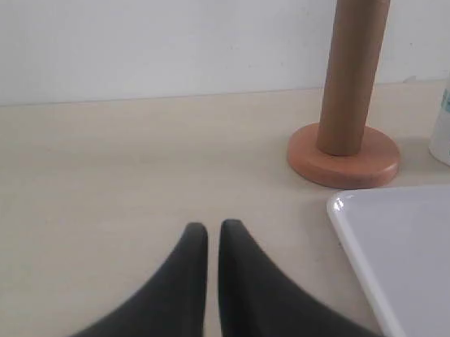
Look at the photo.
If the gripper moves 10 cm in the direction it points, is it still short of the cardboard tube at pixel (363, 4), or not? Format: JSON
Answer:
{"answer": true}
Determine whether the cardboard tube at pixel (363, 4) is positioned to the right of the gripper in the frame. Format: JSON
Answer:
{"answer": true}
